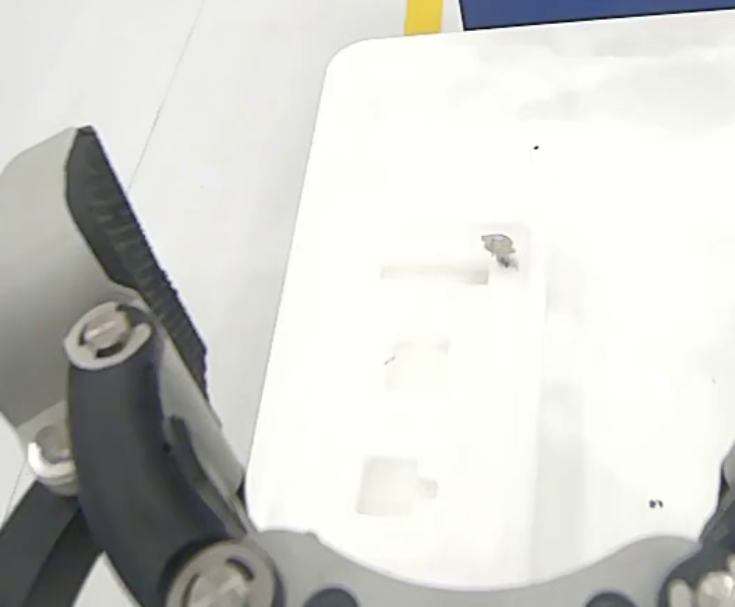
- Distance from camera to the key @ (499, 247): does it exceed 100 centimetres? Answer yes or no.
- No
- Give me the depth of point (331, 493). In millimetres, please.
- 522 millimetres or so.
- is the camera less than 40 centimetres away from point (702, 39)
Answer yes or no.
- No
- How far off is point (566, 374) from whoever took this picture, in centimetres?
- Maybe 54.8 centimetres.
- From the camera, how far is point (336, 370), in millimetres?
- 566 millimetres or so.
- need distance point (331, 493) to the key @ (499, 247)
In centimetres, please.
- Somewhere around 23.2 centimetres.
